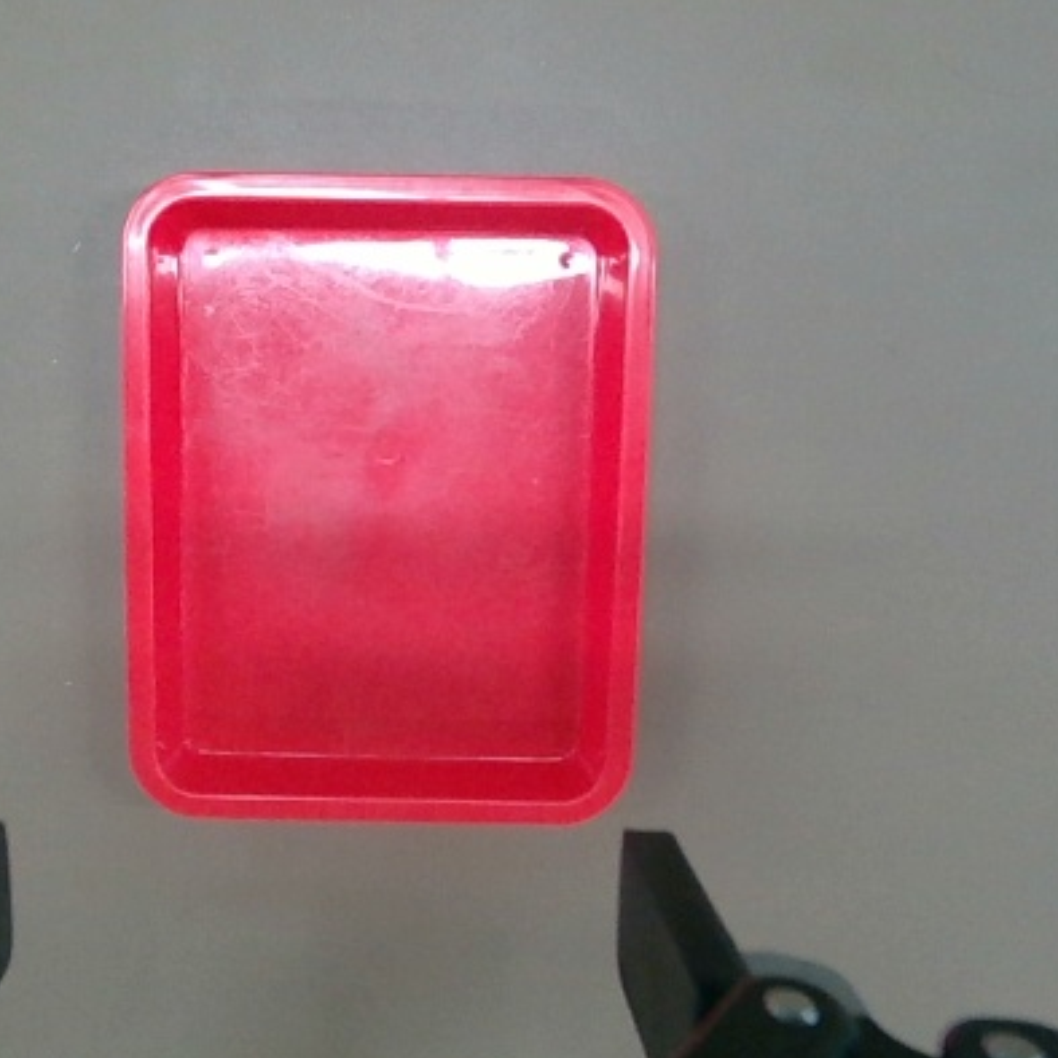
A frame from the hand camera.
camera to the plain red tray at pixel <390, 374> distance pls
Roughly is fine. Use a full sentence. Relative to the camera, the plain red tray at pixel <390, 374> sits at a depth of 55 cm.
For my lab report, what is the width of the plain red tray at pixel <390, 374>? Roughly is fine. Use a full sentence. From the image, the width of the plain red tray at pixel <390, 374> is estimated at 26 cm.
